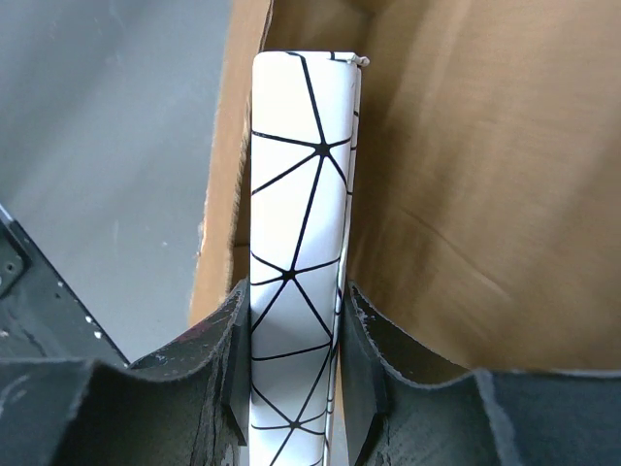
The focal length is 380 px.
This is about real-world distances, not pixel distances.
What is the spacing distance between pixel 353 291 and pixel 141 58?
322 millimetres

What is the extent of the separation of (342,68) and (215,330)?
7.4cm

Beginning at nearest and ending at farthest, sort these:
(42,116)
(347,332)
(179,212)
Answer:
(347,332) < (179,212) < (42,116)

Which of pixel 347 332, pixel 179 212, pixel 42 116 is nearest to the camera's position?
pixel 347 332

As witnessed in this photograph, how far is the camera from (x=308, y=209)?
0.354ft

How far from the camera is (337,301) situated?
0.387ft

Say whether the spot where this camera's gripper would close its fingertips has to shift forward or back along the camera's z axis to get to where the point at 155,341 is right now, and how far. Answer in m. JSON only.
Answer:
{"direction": "forward", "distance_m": 0.189}

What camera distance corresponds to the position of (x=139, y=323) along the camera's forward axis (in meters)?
0.341

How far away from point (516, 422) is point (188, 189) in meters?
0.325

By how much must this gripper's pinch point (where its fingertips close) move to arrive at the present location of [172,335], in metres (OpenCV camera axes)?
(-0.118, 0.067, 0.185)

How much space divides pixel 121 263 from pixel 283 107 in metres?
0.299

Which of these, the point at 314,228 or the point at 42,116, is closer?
the point at 314,228

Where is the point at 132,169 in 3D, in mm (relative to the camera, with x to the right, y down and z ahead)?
(-160, -60, 339)

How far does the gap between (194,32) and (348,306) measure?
0.309 m

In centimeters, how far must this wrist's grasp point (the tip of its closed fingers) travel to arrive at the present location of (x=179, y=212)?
21.6

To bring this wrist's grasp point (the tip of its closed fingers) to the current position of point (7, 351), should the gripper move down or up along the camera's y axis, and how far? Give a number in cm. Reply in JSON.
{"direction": "down", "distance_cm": 9.2}

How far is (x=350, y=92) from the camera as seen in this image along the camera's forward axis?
0.103m

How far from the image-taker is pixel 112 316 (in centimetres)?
34.7

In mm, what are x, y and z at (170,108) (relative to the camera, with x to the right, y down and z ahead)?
(-122, -112, 330)

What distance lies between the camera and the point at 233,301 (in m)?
0.116

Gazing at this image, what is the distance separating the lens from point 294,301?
0.114 m

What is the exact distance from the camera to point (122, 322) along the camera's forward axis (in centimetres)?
34.5

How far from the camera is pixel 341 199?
10.9 centimetres

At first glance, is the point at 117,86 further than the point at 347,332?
Yes

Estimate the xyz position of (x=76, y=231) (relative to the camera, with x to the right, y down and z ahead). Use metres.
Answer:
(-0.220, -0.004, 0.353)

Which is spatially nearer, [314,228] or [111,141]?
[314,228]

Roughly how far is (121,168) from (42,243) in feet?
0.370
